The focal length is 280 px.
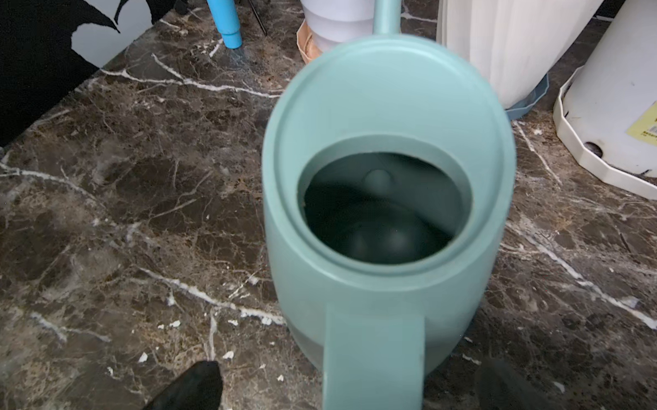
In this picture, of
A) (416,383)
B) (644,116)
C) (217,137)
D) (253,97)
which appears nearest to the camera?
(416,383)

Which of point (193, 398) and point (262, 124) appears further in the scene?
point (262, 124)

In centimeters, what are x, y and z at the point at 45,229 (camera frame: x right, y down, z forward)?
(-28.2, 2.3, 29.6)

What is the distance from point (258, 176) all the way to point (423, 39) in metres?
0.229

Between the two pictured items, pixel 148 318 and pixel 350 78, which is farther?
pixel 148 318

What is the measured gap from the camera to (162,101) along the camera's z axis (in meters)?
0.368

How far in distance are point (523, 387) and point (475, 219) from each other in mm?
44

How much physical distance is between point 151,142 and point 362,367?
355 millimetres

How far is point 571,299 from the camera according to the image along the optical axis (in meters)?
0.210

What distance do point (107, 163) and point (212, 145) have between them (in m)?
0.118

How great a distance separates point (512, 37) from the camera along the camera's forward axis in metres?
0.219

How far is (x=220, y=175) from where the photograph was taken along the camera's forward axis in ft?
0.998

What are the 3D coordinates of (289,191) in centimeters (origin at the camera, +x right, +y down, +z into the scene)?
(-1.1, -0.3, 8.3)

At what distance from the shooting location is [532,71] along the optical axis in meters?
0.246

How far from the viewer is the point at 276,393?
205 mm

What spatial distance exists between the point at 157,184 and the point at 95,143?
11.0cm

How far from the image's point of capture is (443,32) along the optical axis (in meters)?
0.267

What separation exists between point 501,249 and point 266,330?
0.210 meters

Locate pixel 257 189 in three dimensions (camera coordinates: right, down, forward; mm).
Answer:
(-71, -14, 291)

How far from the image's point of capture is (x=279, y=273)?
90 millimetres

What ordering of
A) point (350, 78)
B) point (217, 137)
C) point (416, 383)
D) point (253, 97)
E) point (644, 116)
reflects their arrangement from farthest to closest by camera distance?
point (253, 97), point (217, 137), point (644, 116), point (350, 78), point (416, 383)

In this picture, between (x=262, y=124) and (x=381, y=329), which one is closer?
(x=381, y=329)

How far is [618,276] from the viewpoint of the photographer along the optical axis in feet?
0.700
